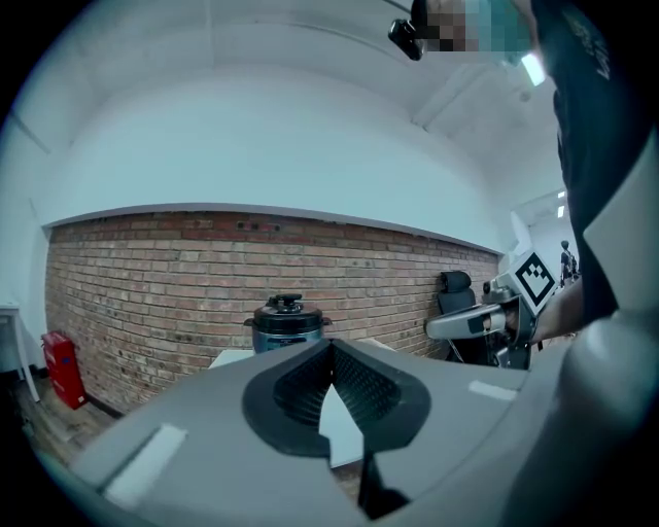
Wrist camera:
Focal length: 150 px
I'd like the distance from the camera to the spot at (310,197). (Unit: centimetres) Depth: 72.7 centimetres.
Of the spot at (404,153) and the spot at (209,334), which has the smaller depth? Looks like the spot at (209,334).
Please verify whether the lens is less than 100 centimetres from the spot at (244,221). yes
Check if the spot at (412,283) is closer to camera than the spot at (315,260). no
What's the range from the camera to the spot at (319,136) (centimetres)? I'd estimate 81.2 centimetres.
how far away is the spot at (404,153) from the spot at (412,283)
(Unit: centimetres) About 104.2 centimetres, straight-line.
Straight-line distance, the spot at (319,136) to the spot at (209,334) (centimetres)? approx 127.2 centimetres
